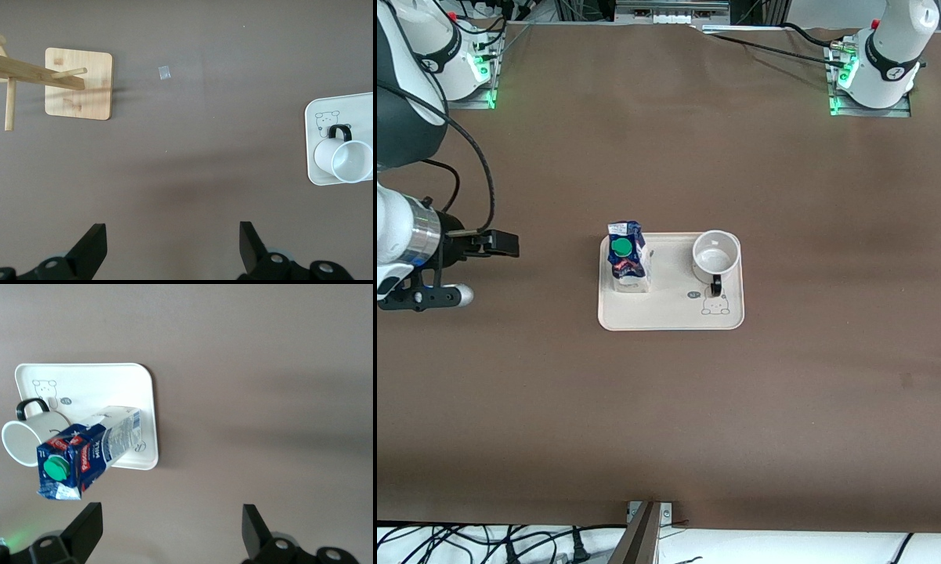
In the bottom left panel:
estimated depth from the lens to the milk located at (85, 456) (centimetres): 33
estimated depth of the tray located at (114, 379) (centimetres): 45
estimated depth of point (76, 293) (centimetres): 42
